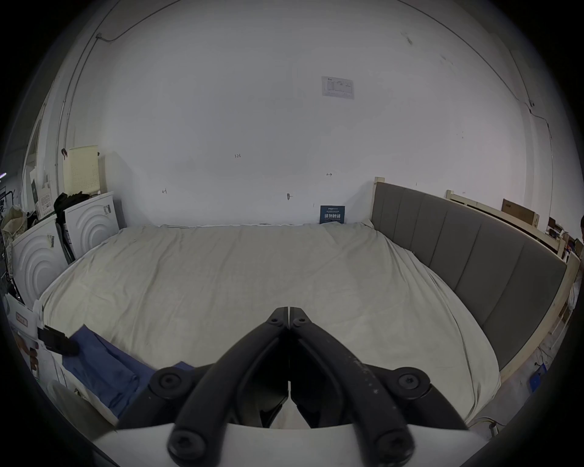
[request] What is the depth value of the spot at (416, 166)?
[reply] 1.060 metres
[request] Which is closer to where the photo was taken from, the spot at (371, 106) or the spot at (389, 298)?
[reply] the spot at (389, 298)
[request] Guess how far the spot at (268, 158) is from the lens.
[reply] 1.055 metres
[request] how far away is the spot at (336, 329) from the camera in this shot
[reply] 0.377 metres
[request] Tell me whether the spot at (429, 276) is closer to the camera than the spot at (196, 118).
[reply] yes
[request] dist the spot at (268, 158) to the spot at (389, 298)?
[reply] 1.021 metres
